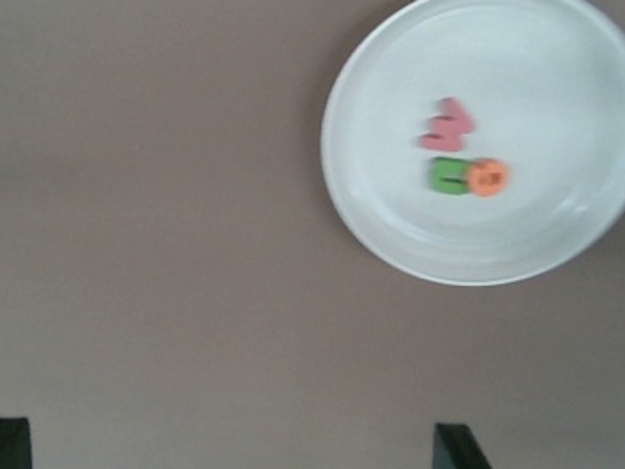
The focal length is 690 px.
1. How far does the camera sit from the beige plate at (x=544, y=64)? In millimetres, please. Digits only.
420
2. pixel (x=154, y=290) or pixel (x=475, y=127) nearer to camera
pixel (x=475, y=127)
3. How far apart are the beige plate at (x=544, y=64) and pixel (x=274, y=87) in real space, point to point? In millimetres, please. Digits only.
169
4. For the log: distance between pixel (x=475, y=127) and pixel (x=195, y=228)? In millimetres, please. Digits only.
205
